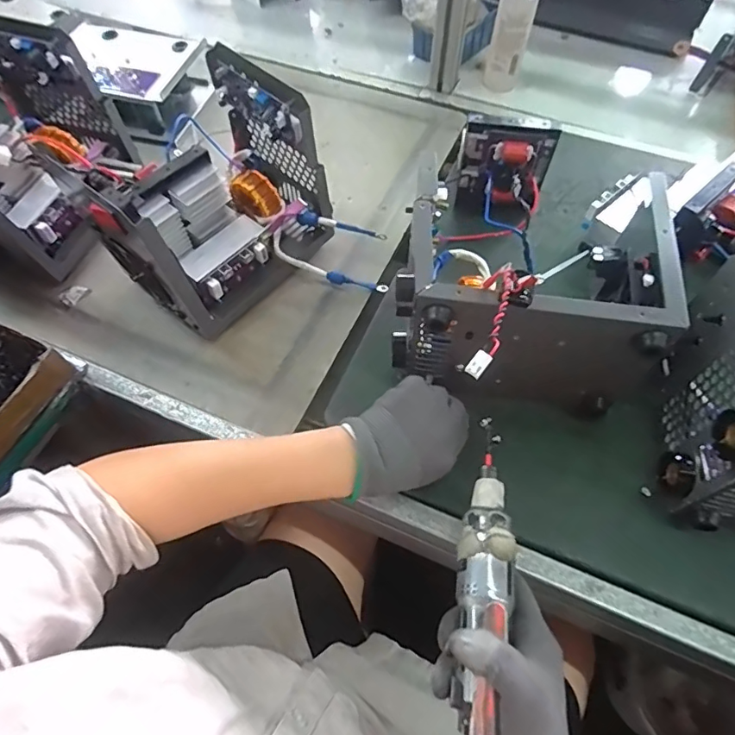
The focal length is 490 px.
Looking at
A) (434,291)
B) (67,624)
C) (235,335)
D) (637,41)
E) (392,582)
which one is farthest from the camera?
(637,41)

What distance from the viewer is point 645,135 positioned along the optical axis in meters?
0.76

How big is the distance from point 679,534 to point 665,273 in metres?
0.23

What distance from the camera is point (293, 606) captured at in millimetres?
526

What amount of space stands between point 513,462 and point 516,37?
24.53 inches

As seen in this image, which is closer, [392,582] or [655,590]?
[655,590]

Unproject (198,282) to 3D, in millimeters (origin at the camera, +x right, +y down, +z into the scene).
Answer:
(-175, -88, 513)

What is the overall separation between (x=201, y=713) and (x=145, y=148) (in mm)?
711

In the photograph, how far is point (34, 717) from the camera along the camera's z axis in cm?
23.9

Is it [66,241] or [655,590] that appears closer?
[655,590]

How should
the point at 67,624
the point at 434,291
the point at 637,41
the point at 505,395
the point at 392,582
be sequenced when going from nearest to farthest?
the point at 67,624
the point at 434,291
the point at 505,395
the point at 392,582
the point at 637,41

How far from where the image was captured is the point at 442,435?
0.41m

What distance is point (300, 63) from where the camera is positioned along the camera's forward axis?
2.717ft

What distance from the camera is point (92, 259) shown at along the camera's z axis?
23.71 inches

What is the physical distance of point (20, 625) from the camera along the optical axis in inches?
10.99

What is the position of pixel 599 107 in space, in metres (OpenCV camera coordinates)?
(0.377, -0.422, 0.802)

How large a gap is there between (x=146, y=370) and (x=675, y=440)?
536 millimetres

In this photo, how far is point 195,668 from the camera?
1.114ft

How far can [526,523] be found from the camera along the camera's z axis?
17.56 inches

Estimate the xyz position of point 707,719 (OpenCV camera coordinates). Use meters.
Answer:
(0.628, 0.650, 0.912)

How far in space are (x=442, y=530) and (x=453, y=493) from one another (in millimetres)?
41

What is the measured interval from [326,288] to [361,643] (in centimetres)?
41.2

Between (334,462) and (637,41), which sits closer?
(334,462)
